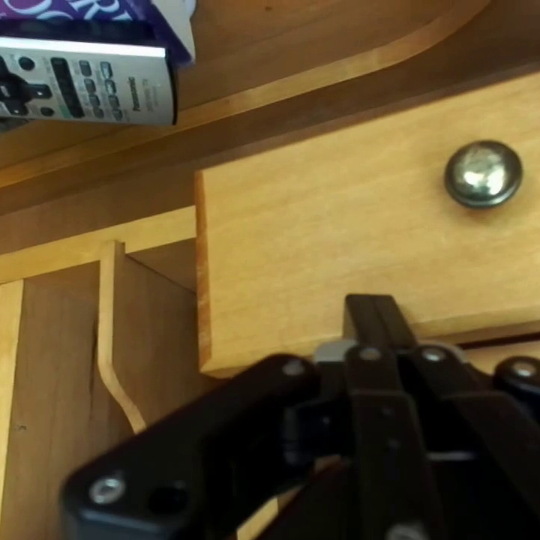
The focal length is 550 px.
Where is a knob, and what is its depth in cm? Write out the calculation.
Location: (484, 167)
Opposite edges: (483, 140), (483, 208)
Span in the image = 208 − 140 = 68 px
Real span ≈ 2.1 cm
Distance = focal length × real span ÷ span in the image = 550 × 2.1 ÷ 68 = 17.0 cm
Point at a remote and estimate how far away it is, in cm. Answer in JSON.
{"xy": [61, 70], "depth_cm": 24.1}
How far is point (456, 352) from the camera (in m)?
0.131
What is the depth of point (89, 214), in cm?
48.8
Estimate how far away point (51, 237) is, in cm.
49.9
